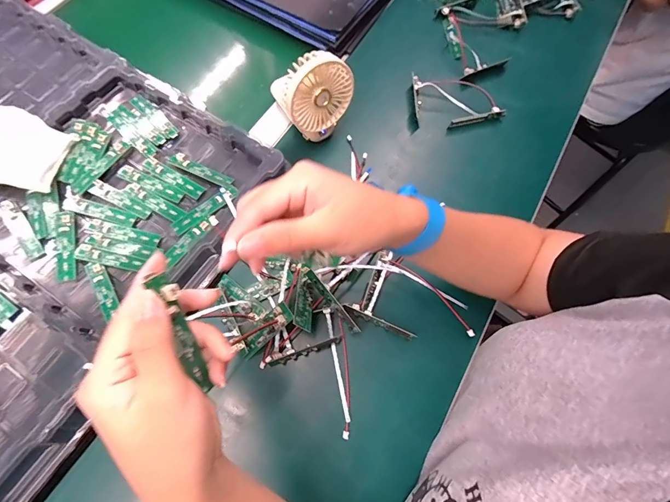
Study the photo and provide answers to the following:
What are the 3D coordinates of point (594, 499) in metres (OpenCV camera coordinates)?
(0.141, 0.136, 0.187)

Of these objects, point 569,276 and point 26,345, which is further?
point 26,345

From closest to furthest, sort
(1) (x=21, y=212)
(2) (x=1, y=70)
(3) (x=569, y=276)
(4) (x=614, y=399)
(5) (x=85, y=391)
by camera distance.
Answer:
(5) (x=85, y=391) < (4) (x=614, y=399) < (3) (x=569, y=276) < (1) (x=21, y=212) < (2) (x=1, y=70)

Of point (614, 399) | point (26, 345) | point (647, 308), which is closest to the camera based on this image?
point (614, 399)

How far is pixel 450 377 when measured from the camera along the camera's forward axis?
36.7 cm

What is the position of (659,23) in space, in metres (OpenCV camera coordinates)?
(0.595, -0.417, 0.629)

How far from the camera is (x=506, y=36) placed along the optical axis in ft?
1.86

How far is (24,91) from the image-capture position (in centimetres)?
44.9

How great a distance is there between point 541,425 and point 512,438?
26mm

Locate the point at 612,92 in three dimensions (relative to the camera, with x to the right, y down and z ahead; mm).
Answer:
(632, -361, 780)

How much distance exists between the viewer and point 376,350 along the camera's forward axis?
15.21 inches

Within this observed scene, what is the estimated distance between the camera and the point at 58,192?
40.0 cm

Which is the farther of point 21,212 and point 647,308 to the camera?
point 21,212

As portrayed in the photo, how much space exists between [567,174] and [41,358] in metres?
1.33

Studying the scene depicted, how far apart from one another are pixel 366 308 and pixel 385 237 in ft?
0.56

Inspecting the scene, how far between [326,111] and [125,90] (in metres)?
0.27

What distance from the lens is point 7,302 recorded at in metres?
0.35

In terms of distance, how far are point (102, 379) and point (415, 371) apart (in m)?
0.30

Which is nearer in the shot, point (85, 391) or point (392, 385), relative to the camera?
point (85, 391)

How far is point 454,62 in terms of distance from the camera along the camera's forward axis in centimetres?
53.6

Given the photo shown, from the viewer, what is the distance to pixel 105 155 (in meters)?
0.41

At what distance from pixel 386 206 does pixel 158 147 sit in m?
0.33

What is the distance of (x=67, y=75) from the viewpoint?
17.98 inches
